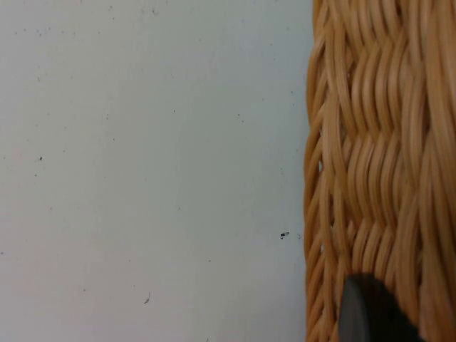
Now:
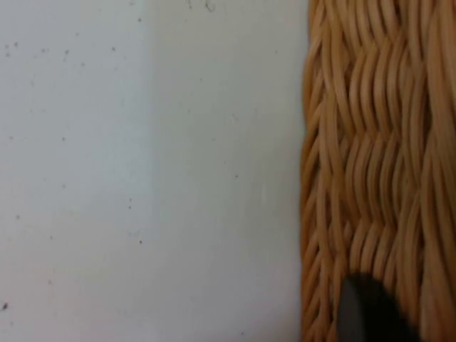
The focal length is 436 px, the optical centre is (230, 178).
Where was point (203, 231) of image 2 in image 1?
[150, 140]
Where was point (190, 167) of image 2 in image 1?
[142, 101]
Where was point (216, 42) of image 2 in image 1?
[159, 31]
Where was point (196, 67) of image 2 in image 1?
[146, 45]
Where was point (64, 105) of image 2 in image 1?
[70, 60]
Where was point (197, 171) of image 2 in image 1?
[147, 105]
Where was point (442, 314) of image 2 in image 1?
on the gripper
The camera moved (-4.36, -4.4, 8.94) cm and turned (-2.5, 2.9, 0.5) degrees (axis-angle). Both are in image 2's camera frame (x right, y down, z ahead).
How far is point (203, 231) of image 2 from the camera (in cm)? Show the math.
Same point in image 1: (150, 140)
Lens distortion: small
With the camera's turn undone = (150, 140) rotated by (2.5, -2.9, -0.5) degrees = (126, 121)
Parallax in y = 121 - 231 = -110 px
Pixels from centre = 121 - 178 = -57 px
Depth = (focal length * move down - pixels from centre * move ahead) / parallax = (436 * (-4.4) - (-57) * 8.94) / (-110) = (-1918.4 - (-509.58)) / (-110) = -1408.82 / (-110) = 12.8 cm
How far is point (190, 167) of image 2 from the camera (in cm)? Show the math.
Same point in image 1: (142, 101)
Lens distortion: small
With the camera's turn undone = (142, 101) rotated by (2.5, -2.9, -0.5) degrees = (117, 81)
Parallax in y = 81 - 167 = -86 px
Pixels from centre = 81 - 178 = -97 px
Depth = (focal length * move down - pixels from centre * move ahead) / parallax = (436 * (-4.4) - (-97) * 8.94) / (-86) = (-1918.4 - (-867.18)) / (-86) = -1051.22 / (-86) = 12.2 cm
